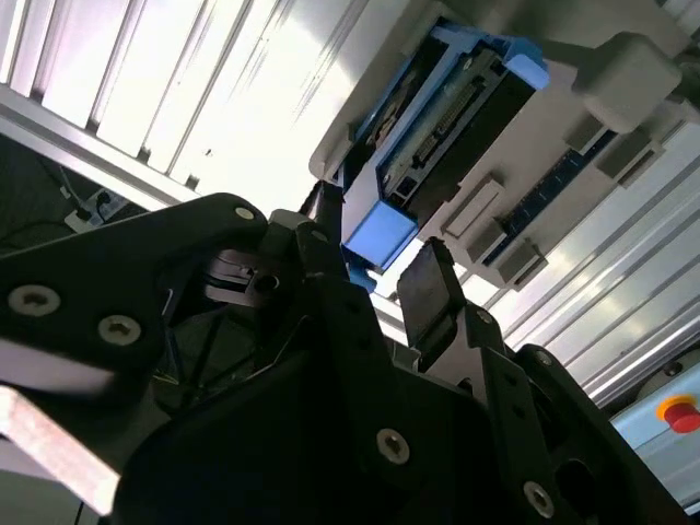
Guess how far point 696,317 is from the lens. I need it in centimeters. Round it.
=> roughly 42 cm
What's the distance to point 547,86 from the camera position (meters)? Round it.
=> roughly 0.30 m
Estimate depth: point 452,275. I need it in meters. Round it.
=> roughly 0.14 m
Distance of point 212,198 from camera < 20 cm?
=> yes
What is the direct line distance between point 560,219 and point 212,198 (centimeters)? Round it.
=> roughly 32 cm
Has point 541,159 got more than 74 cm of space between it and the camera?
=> no
